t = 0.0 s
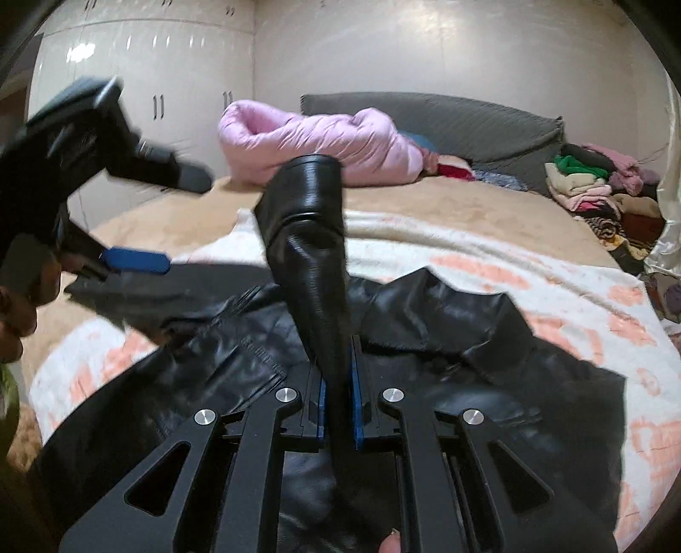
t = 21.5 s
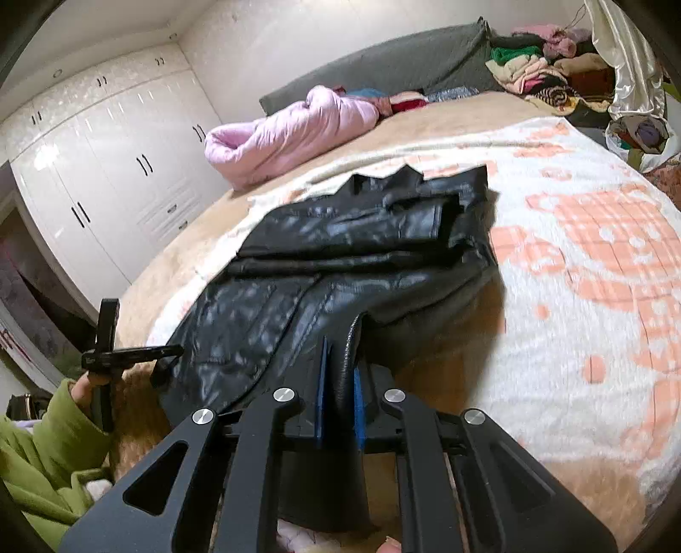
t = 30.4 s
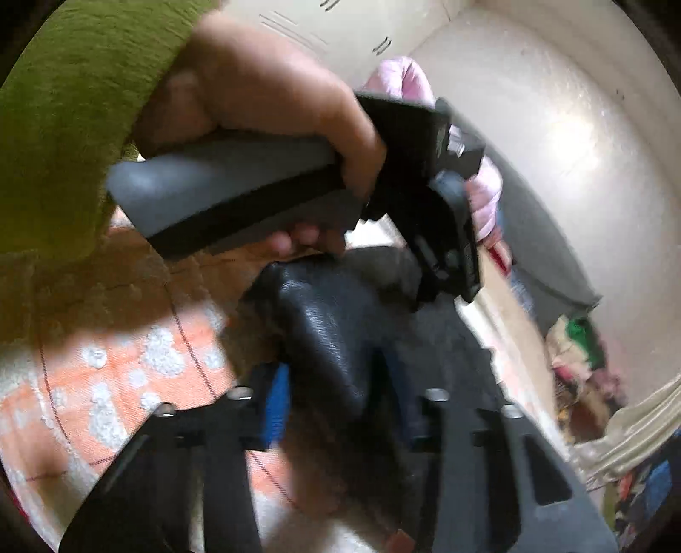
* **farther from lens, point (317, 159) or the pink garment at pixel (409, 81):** the pink garment at pixel (409, 81)
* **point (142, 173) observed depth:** 5.3 centimeters
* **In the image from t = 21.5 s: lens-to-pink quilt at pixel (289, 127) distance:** 103.9 centimeters
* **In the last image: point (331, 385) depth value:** 10.2 centimeters
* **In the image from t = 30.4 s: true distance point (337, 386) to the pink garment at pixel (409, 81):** 117.6 centimeters
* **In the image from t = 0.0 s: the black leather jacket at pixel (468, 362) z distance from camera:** 21.1 centimeters
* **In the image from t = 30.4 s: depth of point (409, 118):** 7.9 centimeters
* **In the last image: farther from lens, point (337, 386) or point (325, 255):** point (325, 255)
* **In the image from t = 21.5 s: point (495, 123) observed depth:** 62.0 centimeters
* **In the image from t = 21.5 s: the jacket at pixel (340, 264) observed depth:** 32.2 centimeters
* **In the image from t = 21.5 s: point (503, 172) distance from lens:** 36.4 centimeters
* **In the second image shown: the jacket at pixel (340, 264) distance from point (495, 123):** 76.1 centimeters
